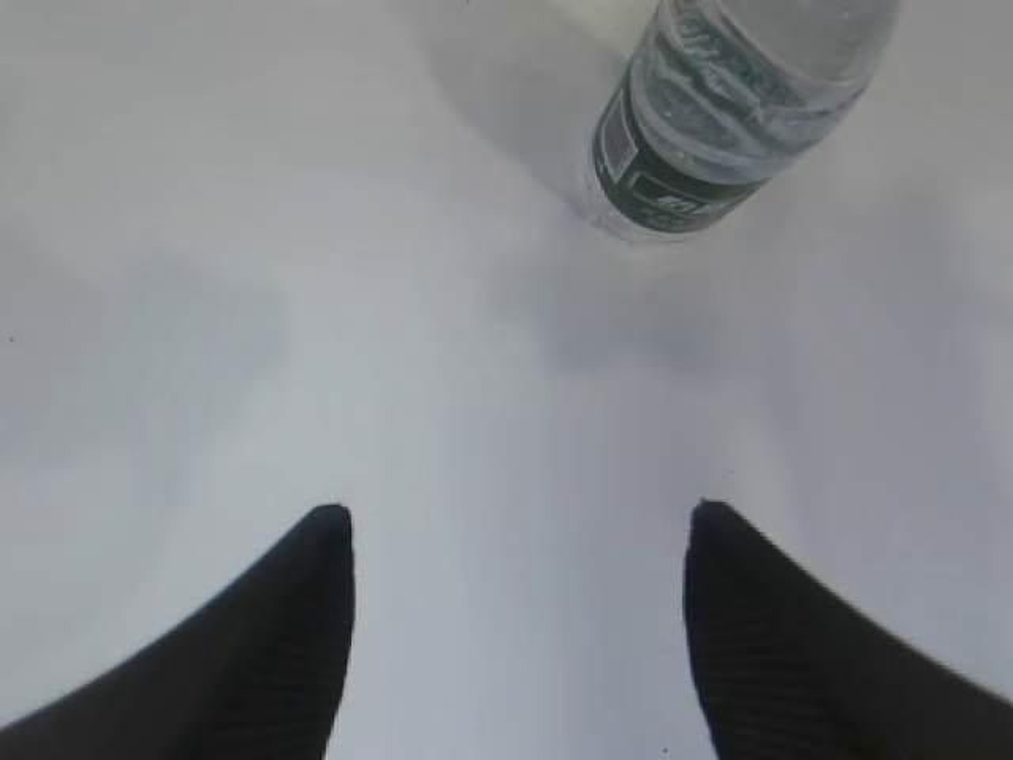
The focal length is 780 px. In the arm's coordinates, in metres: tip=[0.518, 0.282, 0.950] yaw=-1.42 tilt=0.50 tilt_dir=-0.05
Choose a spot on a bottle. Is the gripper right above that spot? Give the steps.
Bottle: pixel (733, 86)
Spot straight below the gripper: (463, 494)
Error right in the image ~ 0.056 m
Error up in the image ~ 0.104 m
Image right, in the arm's axes = (cos(yaw), sin(yaw)) = (cos(-1.42), sin(-1.42)) = (0.150, -0.989)
Image up, in the arm's axes = (-sin(yaw), cos(yaw)) = (0.989, 0.150)
Move = error right * image right + error up * image up = 0.056 * (0.150, -0.989) + 0.104 * (0.989, 0.150) = (0.111, -0.040) m
Goal = tip + move = (0.518, 0.282) + (0.111, -0.040) = (0.629, 0.242) m
Length of the move = sqrt(0.111**2 + (-0.040)**2) = 0.118 m
Lined up (within 0.02 m)? 0.118 >= 0.02, so no
